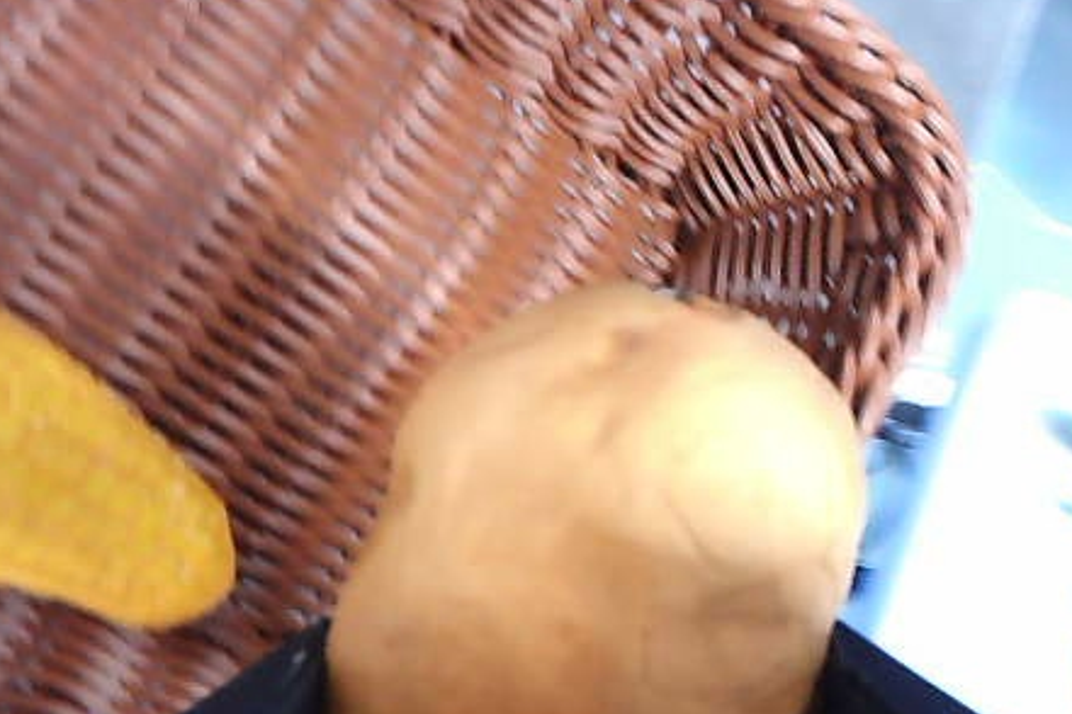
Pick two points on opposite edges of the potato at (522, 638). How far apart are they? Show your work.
Real size ≈ 5.1 cm
Endpoints: (340, 603), (810, 695)
Apparent size = √((810 − 340)² + (695 − 603)²) = 479 px
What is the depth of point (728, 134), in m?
0.29
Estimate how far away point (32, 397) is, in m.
0.22
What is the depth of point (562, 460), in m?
0.11
